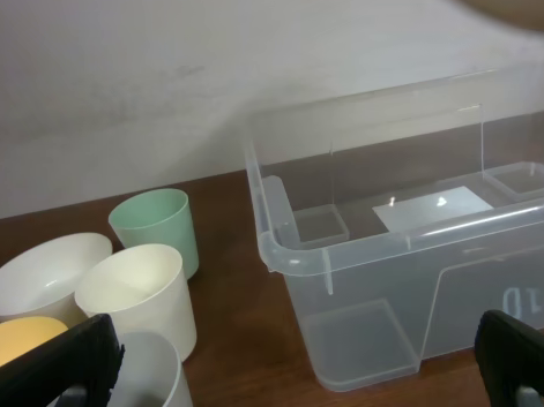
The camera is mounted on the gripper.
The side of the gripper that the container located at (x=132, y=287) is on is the left.
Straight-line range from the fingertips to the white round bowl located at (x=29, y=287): 423 millimeters.
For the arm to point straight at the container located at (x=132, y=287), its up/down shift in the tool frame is 132 millimeters down.
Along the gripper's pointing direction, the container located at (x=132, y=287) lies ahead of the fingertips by 179 millimeters.
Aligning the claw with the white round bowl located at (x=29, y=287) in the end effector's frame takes 292 millimeters to the left and 187 millimeters down.
